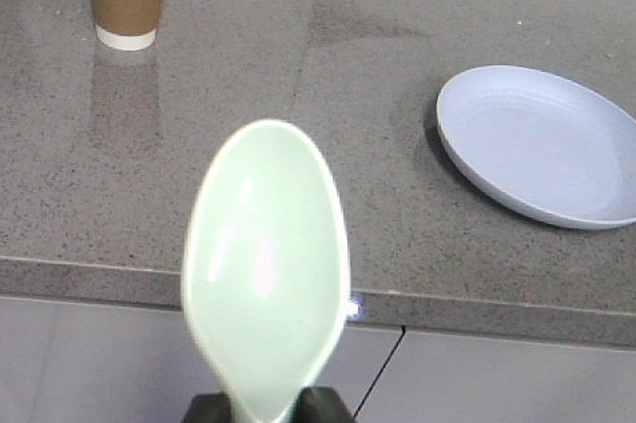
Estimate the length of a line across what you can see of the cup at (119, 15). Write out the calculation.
True size ≈ 6.6 cm
Endpoints: (92, 15), (161, 15)
Apparent size = 161 − 92 = 69 px
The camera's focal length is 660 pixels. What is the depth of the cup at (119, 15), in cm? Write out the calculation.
Depth = focal length × true size ÷ apparent size = 660 × 6.6 ÷ 69 = 63.1 cm
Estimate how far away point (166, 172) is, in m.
0.56
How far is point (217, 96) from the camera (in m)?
0.64
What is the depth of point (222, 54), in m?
0.69
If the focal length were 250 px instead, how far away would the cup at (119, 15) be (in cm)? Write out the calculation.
Depth = focal length × true size ÷ apparent size = 250 × 6.6 ÷ 69 = 23.9 cm
